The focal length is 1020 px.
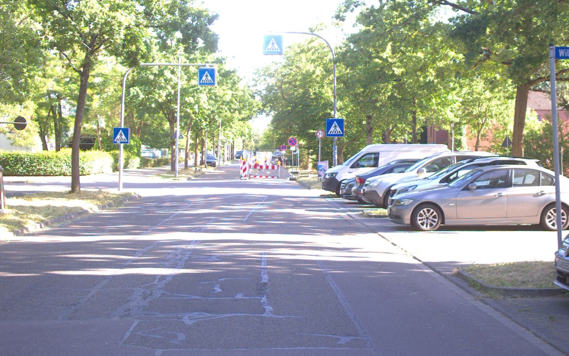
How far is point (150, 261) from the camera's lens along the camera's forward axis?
14985mm

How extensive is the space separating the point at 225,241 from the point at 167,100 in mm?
60078

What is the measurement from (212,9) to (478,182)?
626 inches

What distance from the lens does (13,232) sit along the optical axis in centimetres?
2025

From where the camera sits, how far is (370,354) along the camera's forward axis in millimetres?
7891

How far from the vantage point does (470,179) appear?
22777 mm

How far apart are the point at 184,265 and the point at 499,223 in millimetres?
9337

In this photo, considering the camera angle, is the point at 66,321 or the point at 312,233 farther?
the point at 312,233

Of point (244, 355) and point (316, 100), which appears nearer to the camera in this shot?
point (244, 355)

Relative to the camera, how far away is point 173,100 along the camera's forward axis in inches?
3062

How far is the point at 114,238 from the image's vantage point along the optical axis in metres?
19.5

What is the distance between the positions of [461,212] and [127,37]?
16.8 meters

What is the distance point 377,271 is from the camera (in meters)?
14.0

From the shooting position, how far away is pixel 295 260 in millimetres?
15096

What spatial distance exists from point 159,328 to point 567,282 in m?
4.42

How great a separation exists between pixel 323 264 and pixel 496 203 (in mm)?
8028

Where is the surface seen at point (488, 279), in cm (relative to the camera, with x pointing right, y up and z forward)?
(251, -124, 1251)

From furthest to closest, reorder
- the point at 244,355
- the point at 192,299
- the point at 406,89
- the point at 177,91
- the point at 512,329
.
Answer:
the point at 177,91, the point at 406,89, the point at 192,299, the point at 512,329, the point at 244,355

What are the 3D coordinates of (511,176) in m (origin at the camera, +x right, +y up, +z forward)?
(5.09, 0.03, 22.82)

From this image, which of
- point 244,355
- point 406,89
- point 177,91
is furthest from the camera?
point 177,91

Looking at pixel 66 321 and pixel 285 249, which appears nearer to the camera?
pixel 66 321

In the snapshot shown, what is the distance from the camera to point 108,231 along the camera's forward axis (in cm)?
2110

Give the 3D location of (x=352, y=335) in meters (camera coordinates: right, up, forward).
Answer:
(0.60, -1.36, 8.91)
